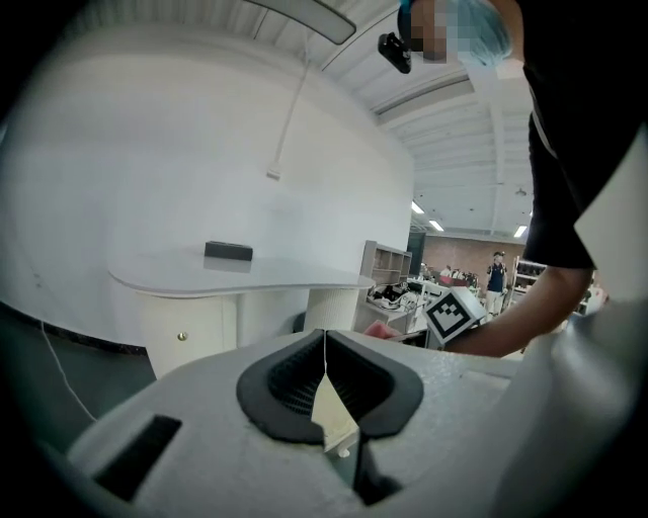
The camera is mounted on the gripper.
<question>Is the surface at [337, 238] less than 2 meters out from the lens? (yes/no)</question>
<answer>Yes</answer>
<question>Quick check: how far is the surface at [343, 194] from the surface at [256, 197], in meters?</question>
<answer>~0.74 meters</answer>
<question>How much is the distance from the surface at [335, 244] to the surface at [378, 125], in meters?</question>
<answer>~1.57 meters</answer>
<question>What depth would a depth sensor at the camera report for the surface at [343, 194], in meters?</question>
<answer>~1.28 meters</answer>
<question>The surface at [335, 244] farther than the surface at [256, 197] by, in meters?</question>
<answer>~0.42 meters</answer>
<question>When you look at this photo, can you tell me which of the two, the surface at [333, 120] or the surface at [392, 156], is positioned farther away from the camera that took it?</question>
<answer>The surface at [392, 156]</answer>
